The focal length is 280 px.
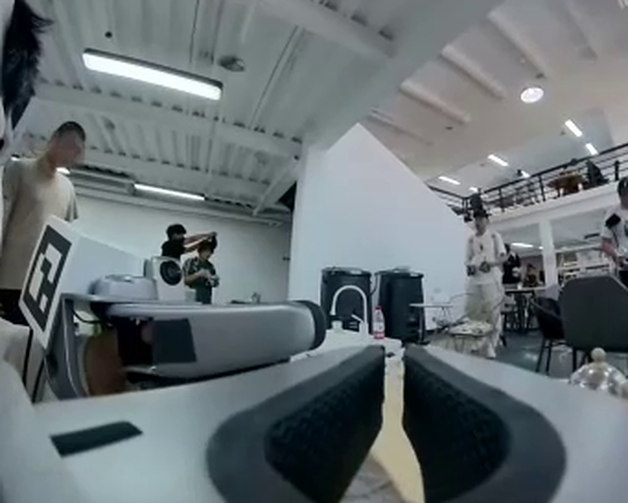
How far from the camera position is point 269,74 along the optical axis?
226.4 cm

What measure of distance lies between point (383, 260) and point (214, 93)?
2882 mm

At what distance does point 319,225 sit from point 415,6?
236.5cm

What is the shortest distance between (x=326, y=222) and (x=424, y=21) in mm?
2387

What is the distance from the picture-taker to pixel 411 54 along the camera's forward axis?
1525 millimetres

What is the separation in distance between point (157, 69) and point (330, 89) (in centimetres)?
149.7

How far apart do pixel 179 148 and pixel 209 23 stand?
2421 millimetres

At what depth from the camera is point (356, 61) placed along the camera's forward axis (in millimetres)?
1969

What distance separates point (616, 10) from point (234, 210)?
315.09 inches

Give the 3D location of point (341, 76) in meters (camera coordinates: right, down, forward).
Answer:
(0.182, -1.543, 2.180)

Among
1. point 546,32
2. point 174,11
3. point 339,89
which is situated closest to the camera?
point 174,11

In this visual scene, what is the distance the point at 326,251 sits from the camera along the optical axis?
3334mm

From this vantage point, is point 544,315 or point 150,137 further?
point 150,137

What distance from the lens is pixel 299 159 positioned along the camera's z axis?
3.466m

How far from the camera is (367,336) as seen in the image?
166.8cm

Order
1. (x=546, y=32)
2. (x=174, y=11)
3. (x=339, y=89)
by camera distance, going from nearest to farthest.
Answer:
(x=174, y=11), (x=339, y=89), (x=546, y=32)

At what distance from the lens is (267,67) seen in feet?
7.127

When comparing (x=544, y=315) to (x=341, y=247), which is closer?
(x=544, y=315)

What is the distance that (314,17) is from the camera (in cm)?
146.4

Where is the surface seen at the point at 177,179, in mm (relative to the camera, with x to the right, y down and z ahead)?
(-2416, -1177, 4748)

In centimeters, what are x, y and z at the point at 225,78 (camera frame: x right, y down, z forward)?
(-91.0, -158.1, 236.8)

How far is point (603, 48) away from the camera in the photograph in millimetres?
2636

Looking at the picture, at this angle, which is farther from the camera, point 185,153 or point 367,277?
point 185,153
